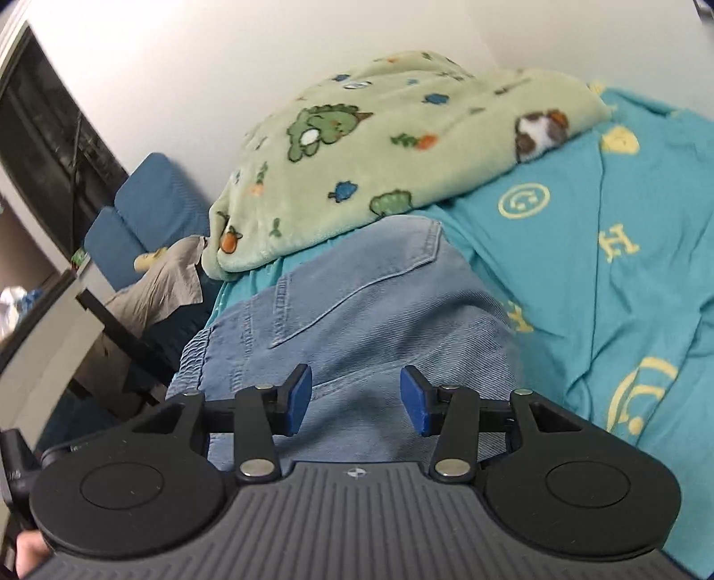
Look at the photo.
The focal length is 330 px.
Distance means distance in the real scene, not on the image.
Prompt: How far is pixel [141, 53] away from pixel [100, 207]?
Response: 80.6 centimeters

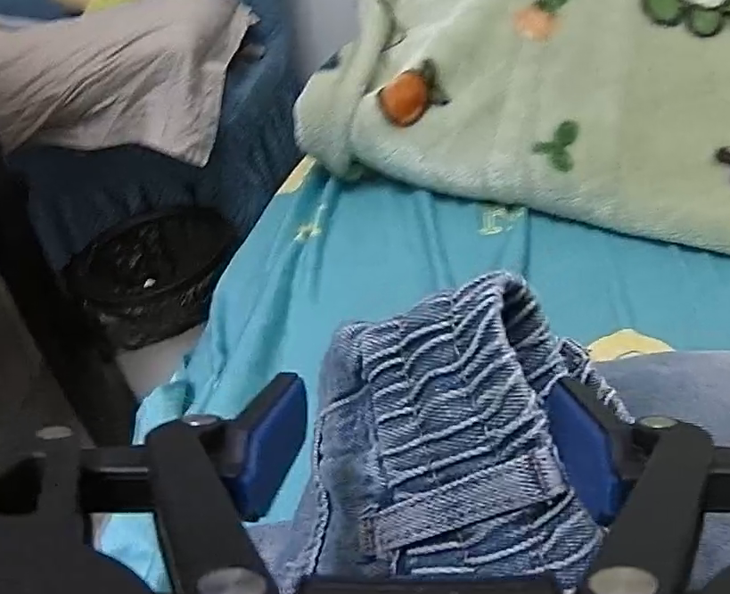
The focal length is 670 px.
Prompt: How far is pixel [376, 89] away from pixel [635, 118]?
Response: 21.6 centimeters

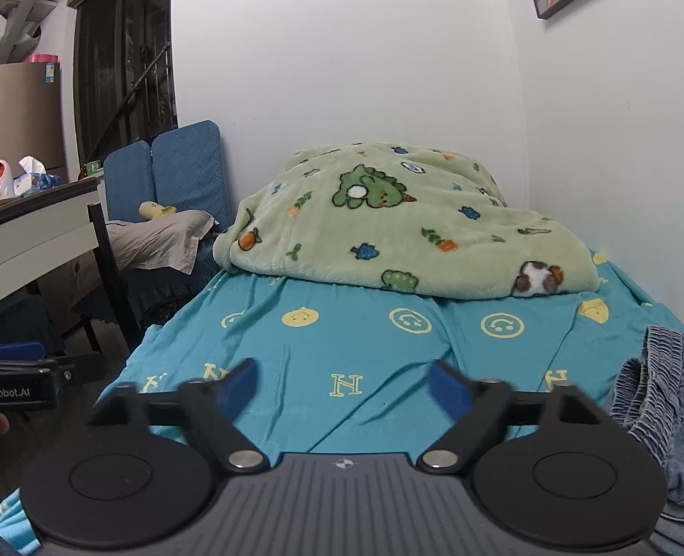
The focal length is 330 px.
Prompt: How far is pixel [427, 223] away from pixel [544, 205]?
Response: 67.6 centimeters

